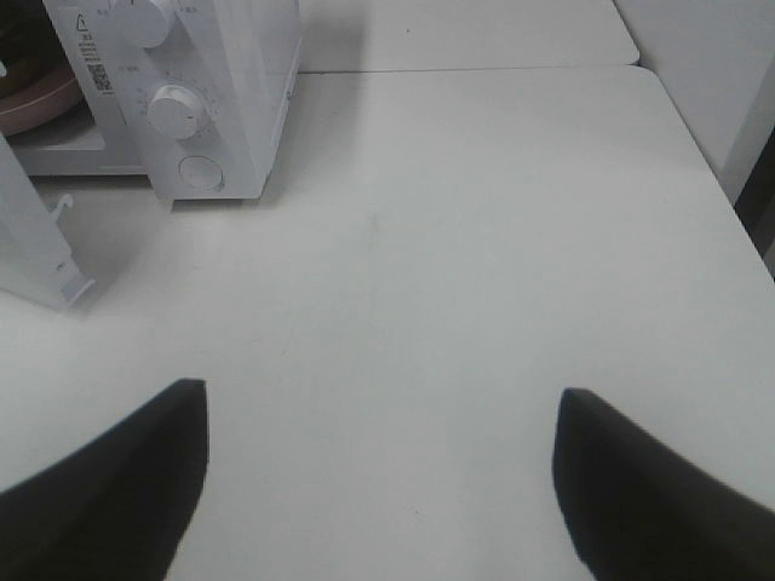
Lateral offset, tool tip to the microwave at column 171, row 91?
left by 6.0 inches

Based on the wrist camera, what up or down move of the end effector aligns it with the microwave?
up by 1.4 inches

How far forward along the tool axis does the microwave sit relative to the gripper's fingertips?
14.4 inches

